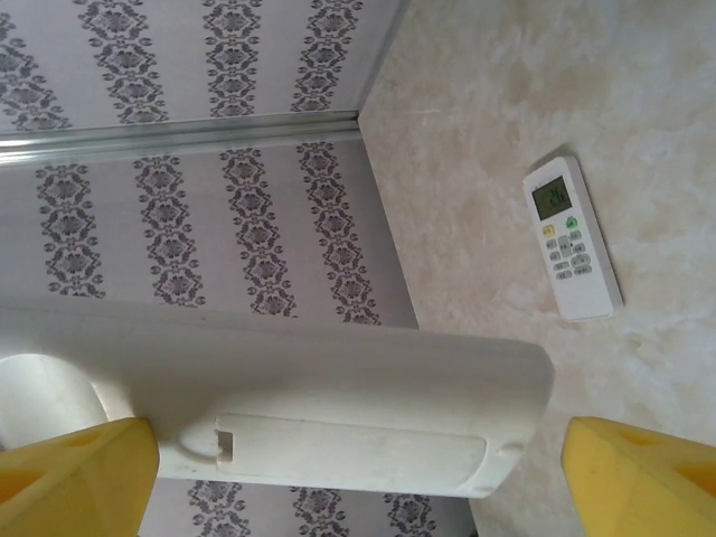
lens-to-shorter remote at pixel (572,235) distance ... 34.8 centimetres
farther target (the remote control at pixel (336,380), the spot at pixel (468,49)) ... The spot at pixel (468,49)
the spot at pixel (425,349) z distance from camera ... 9.4 centimetres
distant one of the spot at pixel (34,363), the spot at pixel (36,134) ... The spot at pixel (36,134)
camera-to-spot at pixel (452,403) distance ... 9.2 centimetres
